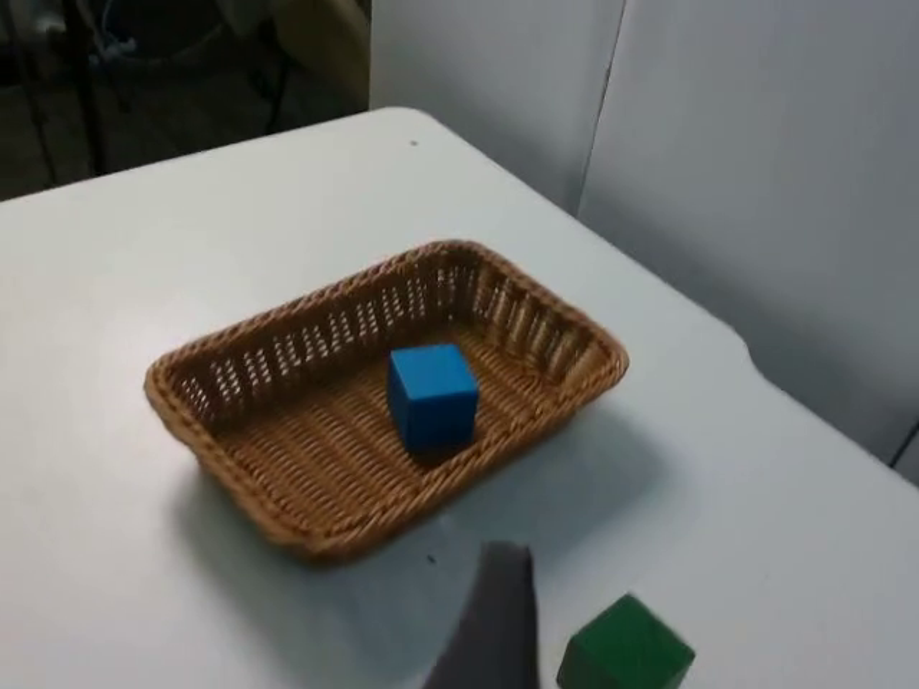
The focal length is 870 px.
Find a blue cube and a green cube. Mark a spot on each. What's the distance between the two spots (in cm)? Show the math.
Blue cube: at (432, 388), depth ~ 58.2 cm
Green cube: at (626, 649), depth ~ 47.0 cm
Gap in the image plane ~ 17.4 cm
Depth gap = 58.2 - 47.0 = 11.2 cm
Total distance = sqrt(gap in the image plane**2 + depth gap**2) = sqrt(17.4**2 + 11.2**2) = 20.7 cm
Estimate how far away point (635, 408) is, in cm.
68.5
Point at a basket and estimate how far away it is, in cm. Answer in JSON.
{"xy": [276, 398], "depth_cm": 63.4}
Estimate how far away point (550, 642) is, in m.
0.525
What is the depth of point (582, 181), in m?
0.924
